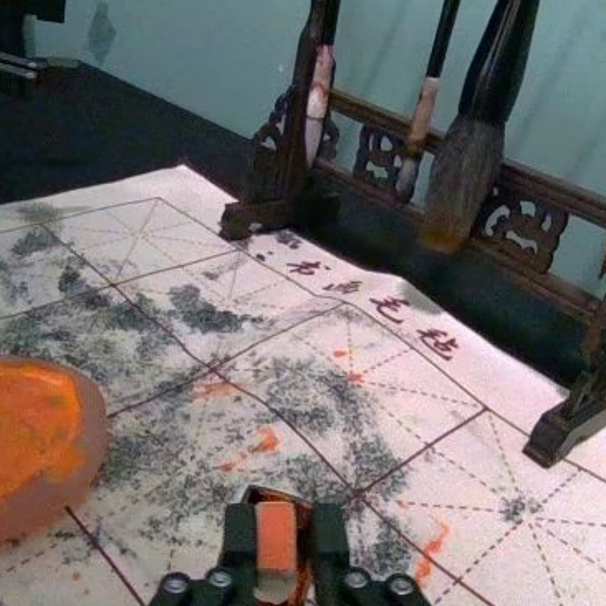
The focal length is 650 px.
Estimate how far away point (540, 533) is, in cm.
26.0
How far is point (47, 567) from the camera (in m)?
0.227
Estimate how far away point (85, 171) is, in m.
0.535
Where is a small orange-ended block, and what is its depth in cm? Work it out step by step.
Position in the image: (277, 515)
Opposite edges: (276, 603), (278, 502)
Size in the image = √((278 − 276)² + (603 − 502)²) = 101 px
Real size ≈ 2.3 cm
Depth = focal length × real size / size in the image = 650 × 2.3 / 101 = 14.8 cm
